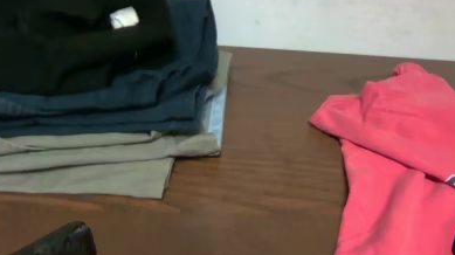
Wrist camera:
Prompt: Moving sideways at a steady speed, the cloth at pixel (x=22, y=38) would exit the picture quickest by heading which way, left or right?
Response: left

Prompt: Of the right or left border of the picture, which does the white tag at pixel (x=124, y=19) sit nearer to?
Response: left

